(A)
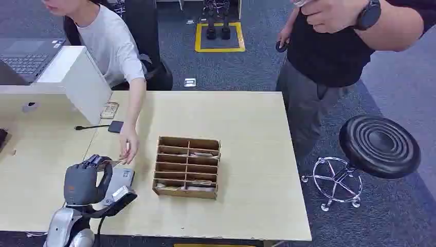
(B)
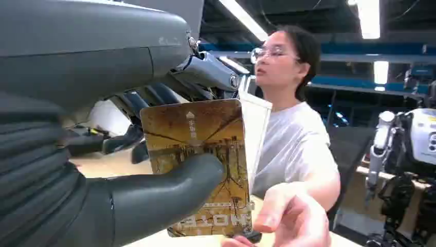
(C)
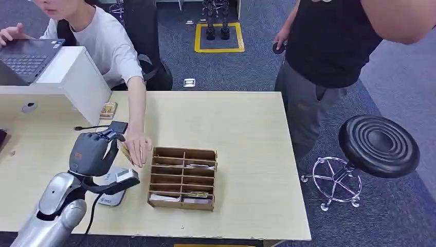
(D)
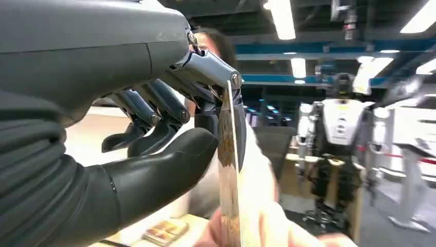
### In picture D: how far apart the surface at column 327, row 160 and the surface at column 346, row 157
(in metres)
0.11

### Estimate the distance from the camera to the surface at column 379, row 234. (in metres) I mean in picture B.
1.51

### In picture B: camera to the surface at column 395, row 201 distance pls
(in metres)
1.26

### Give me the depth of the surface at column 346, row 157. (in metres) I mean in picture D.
1.36

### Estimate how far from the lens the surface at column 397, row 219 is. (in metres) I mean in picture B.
1.31

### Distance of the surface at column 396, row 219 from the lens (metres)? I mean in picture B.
1.31

